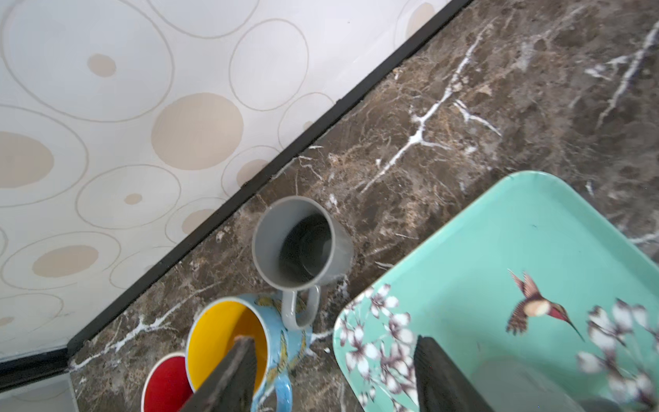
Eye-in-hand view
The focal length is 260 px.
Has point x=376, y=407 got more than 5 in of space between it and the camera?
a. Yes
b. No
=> a
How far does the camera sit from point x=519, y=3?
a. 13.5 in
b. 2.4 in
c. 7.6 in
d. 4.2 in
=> a
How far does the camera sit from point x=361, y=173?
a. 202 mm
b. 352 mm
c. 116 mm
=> b
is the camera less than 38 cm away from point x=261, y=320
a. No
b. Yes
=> b
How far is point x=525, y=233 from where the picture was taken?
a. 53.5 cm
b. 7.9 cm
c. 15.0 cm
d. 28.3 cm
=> d
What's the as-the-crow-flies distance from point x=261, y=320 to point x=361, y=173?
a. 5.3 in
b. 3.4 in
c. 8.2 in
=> c
